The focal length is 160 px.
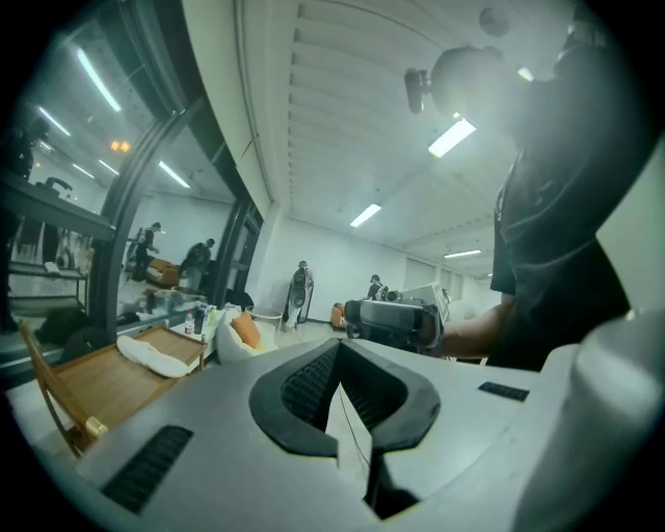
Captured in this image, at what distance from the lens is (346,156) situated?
1.983 metres

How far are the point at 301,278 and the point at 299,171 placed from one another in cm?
207.3

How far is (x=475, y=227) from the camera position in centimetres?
258.1

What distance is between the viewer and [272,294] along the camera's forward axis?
3.949 meters

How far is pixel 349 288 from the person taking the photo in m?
4.520

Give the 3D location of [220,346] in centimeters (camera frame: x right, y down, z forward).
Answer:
(-112.6, 79.1, 123.6)

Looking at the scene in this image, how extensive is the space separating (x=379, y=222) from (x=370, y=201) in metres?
0.946

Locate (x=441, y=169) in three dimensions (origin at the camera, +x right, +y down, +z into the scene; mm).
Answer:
(1457, -1333, 1720)

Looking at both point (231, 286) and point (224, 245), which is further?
point (231, 286)

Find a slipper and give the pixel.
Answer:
(154, 356)

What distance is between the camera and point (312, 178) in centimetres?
263.1

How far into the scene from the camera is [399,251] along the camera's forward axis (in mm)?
5092

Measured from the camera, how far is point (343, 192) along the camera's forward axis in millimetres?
2918

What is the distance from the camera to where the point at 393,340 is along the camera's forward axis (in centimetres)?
16.2

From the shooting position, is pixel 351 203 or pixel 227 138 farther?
pixel 351 203

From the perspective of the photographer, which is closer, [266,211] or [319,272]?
[266,211]

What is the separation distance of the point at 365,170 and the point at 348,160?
12.41 inches

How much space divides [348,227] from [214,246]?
3.951 meters
